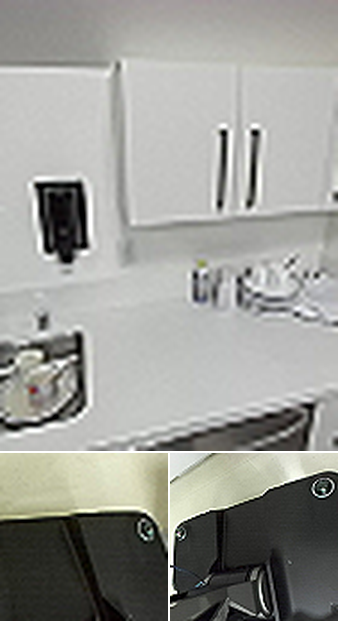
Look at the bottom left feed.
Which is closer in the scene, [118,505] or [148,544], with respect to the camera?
[148,544]

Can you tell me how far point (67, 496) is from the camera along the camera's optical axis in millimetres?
970

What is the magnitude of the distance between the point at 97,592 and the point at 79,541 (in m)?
0.113

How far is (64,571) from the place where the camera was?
57.4 centimetres

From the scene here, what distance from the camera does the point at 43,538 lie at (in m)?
0.584

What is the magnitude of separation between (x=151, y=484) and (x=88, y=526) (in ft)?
2.285

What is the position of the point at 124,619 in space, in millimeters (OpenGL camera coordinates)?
(78, -165, -569)

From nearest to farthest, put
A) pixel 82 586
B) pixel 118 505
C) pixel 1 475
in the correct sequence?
pixel 82 586, pixel 1 475, pixel 118 505

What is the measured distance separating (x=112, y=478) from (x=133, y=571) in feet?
1.854

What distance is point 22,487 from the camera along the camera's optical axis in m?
0.876

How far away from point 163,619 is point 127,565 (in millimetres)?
140

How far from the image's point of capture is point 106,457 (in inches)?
44.12

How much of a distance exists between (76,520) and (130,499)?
0.578 metres

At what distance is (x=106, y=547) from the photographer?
615 mm

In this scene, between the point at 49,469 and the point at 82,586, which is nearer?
the point at 82,586

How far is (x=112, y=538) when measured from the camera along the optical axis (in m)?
0.634

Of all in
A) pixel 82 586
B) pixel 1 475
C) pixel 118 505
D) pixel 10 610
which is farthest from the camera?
pixel 118 505

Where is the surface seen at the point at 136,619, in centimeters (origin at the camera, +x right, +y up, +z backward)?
(10.4, -17.1, -59.3)

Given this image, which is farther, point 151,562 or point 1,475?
point 1,475

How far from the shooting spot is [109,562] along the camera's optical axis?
60.5cm

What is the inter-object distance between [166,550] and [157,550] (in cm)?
3.3

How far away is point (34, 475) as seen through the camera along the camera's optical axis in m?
0.915

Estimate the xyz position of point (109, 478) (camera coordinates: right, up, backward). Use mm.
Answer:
(91, 223, -1104)
